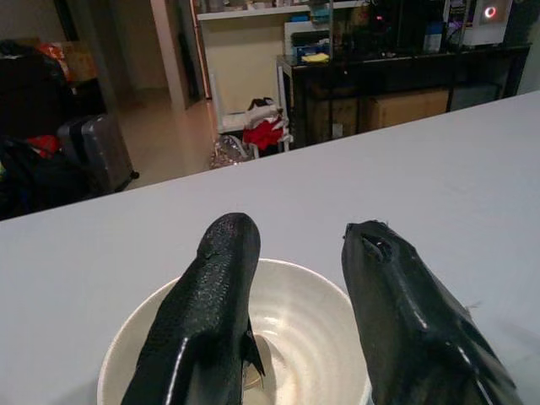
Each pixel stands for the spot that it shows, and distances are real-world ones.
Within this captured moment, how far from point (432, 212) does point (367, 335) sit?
39.4 cm

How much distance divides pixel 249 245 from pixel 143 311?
0.184 meters

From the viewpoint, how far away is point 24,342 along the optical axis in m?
0.296

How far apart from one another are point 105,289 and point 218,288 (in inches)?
13.06

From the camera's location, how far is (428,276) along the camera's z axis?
0.224 feet

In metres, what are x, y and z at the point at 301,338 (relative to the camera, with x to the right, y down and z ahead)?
(0.022, 0.101, 0.254)

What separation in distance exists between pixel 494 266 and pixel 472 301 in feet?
0.201

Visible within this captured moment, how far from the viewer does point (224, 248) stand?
0.252 ft

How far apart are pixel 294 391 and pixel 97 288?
0.231m

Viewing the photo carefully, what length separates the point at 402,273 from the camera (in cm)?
6.9

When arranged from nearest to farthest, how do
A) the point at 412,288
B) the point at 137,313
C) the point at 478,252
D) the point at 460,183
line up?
1. the point at 412,288
2. the point at 137,313
3. the point at 478,252
4. the point at 460,183

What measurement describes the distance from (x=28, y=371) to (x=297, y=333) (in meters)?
0.216

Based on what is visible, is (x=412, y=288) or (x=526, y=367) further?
(x=526, y=367)

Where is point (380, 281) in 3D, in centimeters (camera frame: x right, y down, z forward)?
(2.3, 1.7, 7.3)

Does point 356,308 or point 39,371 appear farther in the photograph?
point 39,371

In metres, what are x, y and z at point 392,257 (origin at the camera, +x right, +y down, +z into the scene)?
(0.026, 0.012, 0.073)

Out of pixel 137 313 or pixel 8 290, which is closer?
pixel 137 313

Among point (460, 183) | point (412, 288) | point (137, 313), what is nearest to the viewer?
point (412, 288)

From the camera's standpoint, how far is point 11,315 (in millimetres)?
326

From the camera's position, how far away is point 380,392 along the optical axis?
70mm

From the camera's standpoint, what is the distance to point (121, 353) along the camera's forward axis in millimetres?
208

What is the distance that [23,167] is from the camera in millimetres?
1169

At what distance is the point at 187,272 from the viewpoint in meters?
0.071
